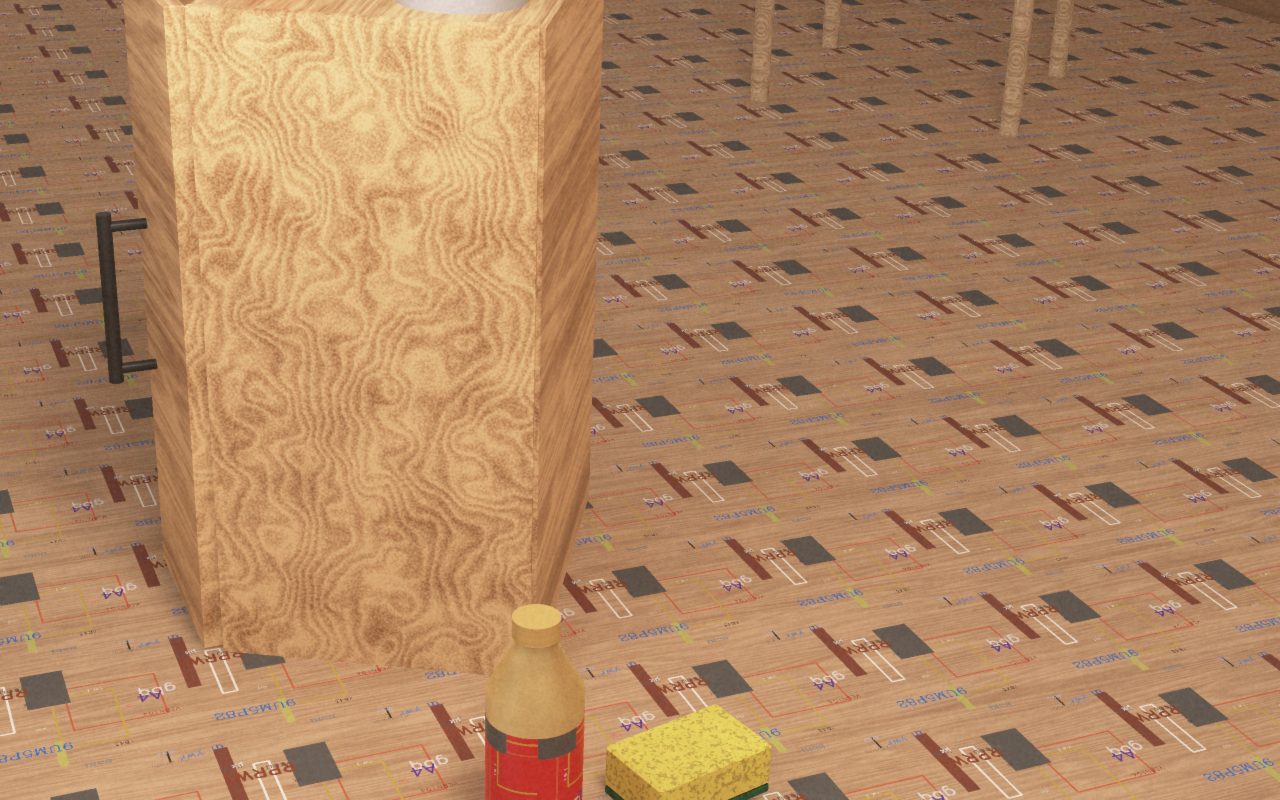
quick check: the bottle @ <534, 714> or the point at <57, 670> closer to cam?
Answer: bottle @ <534, 714>
Which sits further from the lens, the point at <894, 481> or the point at <310, 71>?
Answer: point at <894, 481>
Where along the depth axis is the sponge @ <690, 760>, counting from the camera (metres)? Digits only.
Answer: 1.26
